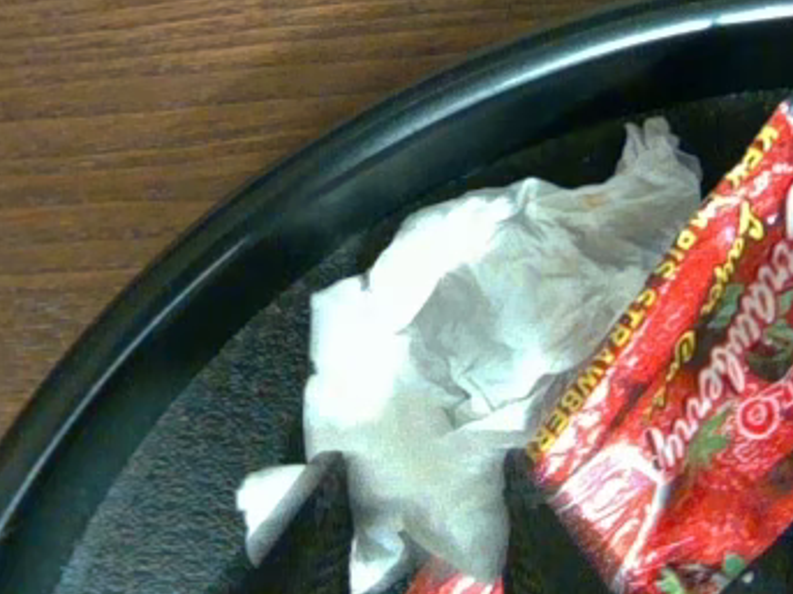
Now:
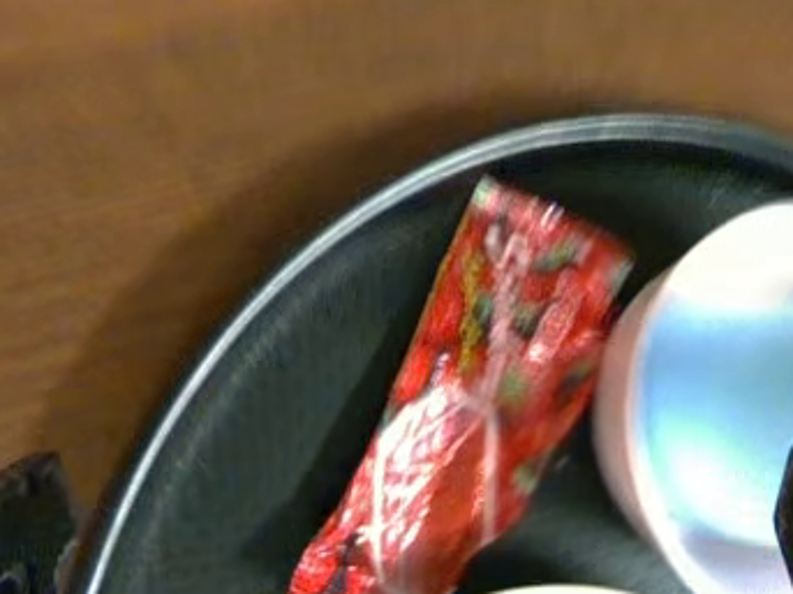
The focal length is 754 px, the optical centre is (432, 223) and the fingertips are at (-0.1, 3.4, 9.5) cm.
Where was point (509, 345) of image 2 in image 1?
[730, 382]
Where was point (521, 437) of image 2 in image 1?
[696, 526]
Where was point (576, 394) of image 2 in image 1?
out of view
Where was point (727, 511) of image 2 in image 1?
out of view
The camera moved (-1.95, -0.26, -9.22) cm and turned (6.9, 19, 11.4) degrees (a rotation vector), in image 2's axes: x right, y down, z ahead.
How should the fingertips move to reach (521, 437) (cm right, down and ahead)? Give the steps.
In image 1: (696, 526)
Lens distortion: small
Corrected for the turn = (696, 526) rotated by (-6.9, -19, -11.4) degrees = (505, 577)
Parallax in y = 577 - 437 = 140 px
Pixels from centre = 577 - 223 = 354 px
Depth = (focal length × move down - pixels from centre × move ahead) / parallax = (754 × (-0.26) - 354 × (-9.22)) / 140 = (-196.04 - (-3263.88)) / 140 = 3067.84 / 140 = 21.9 cm
Right of the camera = (x - centre x) × depth / focal length = (521 - 432) × 21.9 / 754 = 2.6 cm
Down from the camera = (y - centre y) × depth / focal length = (437 - 223) × 21.9 / 754 = 6.2 cm
From the fingertips = (right, down, depth) - fingertips = (2.6, 6.2, 21.9) - (-0.1, 3.4, 9.5) = (2.7, 2.8, 12.4) cm
Is that point where the fingertips would close? no
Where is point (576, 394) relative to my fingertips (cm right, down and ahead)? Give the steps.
In image 1: out of view, so can't triangulate
Depth by eye ≈ 23.0 cm
Right of the camera = (x - centre x) × depth / focal length = (576 - 432) × 23.0 / 754 = 4.4 cm
Down from the camera = (y - centre y) × depth / focal length = (394 - 223) × 23.0 / 754 = 5.2 cm
From the fingertips = (right, down, depth) - fingertips = (4.4, 5.2, 23.0) - (-0.1, 3.4, 9.5) = (4.5, 1.8, 13.5) cm
Is that point where the fingertips would close? no
